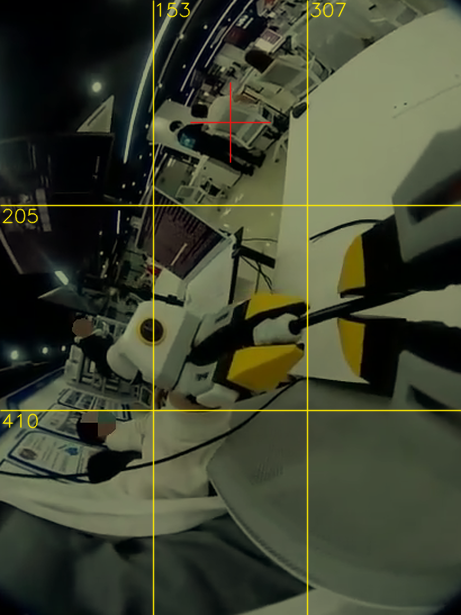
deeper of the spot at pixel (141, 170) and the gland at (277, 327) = the spot at pixel (141, 170)
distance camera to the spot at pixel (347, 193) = 0.4 m
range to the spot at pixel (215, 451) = 0.3 m
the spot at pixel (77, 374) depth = 3.5 m
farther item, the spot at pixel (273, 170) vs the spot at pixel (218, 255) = the spot at pixel (273, 170)
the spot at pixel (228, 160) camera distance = 3.1 m
